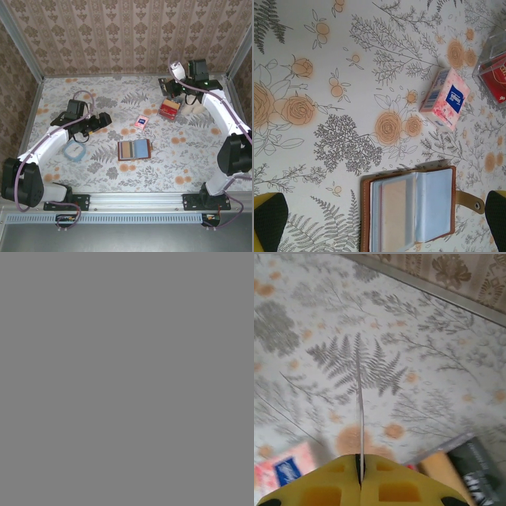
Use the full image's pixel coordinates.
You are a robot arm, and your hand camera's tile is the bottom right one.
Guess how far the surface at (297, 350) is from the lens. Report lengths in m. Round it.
0.40 meters

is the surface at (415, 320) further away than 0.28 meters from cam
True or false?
True

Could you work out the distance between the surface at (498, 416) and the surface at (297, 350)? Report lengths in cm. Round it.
30 centimeters

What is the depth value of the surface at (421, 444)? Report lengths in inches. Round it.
13 inches

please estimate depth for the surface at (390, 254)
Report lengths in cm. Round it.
47 centimeters

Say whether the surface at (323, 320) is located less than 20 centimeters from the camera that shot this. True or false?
False

